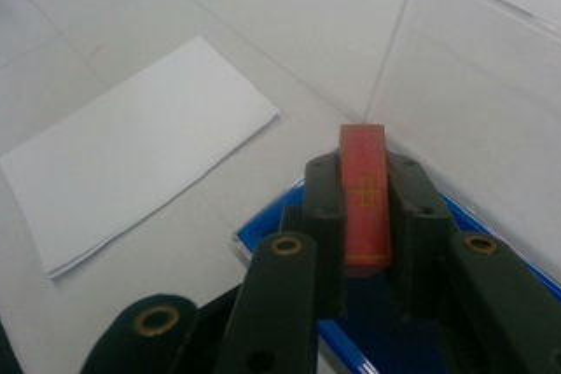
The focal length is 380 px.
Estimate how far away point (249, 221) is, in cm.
17.7
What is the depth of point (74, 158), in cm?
22.5
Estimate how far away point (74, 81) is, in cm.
26.0
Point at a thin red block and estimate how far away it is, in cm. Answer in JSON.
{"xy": [366, 198], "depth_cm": 9.0}
